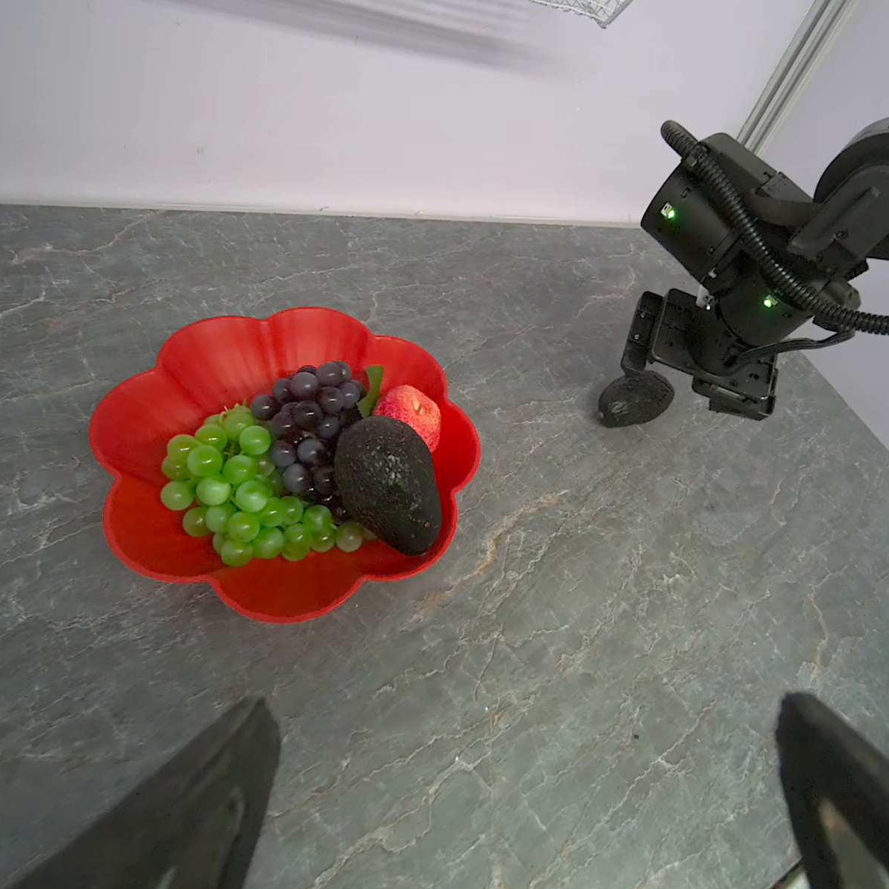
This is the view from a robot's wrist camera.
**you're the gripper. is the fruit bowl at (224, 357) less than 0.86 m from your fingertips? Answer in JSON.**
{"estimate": true}

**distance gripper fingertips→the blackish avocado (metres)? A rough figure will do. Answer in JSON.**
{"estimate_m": 0.24}

